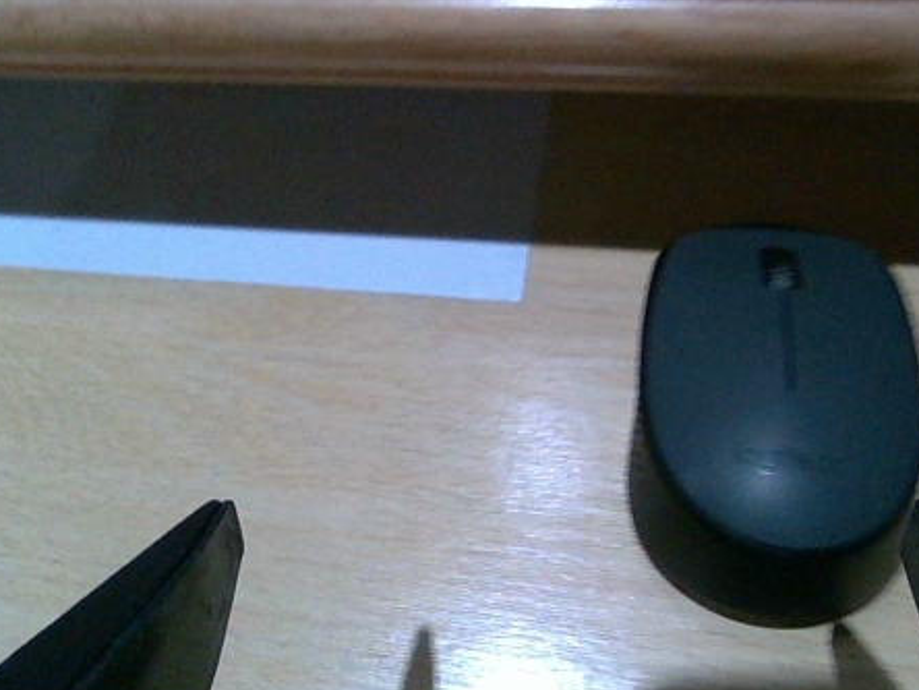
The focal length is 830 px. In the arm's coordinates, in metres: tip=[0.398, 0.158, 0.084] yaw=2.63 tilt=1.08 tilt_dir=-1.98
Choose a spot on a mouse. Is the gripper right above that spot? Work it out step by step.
Mouse: at (779, 417)
Going straight down, the gripper lands at: (591, 656)
Gap right in the picture ≈ 0.039 m
Gap up in the picture ≈ 0.038 m
Picture right, in the arm's axes = (cos(yaw), sin(yaw)) = (cos(2.63), sin(2.63)) = (-0.872, 0.490)
Picture up, in the arm's axes = (-sin(yaw), cos(yaw)) = (-0.490, -0.872)
Move = gap right * picture right + gap up * picture up = 0.039 * (-0.872, 0.490) + 0.038 * (-0.490, -0.872) = (-0.053, -0.014) m
Target = tip + move = (0.398, 0.158) + (-0.053, -0.014) = (0.345, 0.144) m
Length of the move = sqrt((-0.053)^2 + (-0.014)^2) = 0.055 m
Lined up (within 0.02 m)? 0.055 >= 0.02, so no
